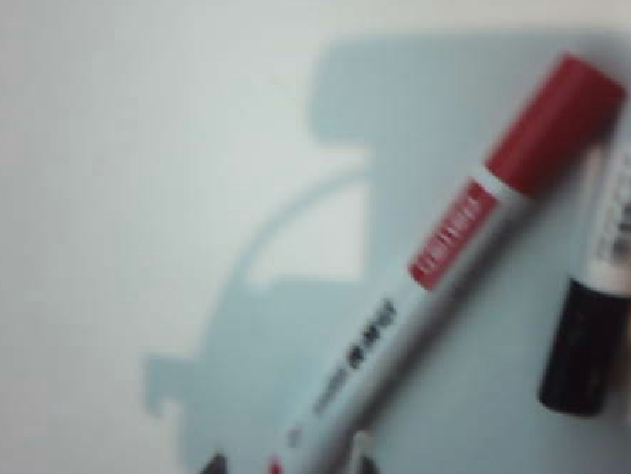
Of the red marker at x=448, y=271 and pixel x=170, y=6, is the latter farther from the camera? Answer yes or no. yes
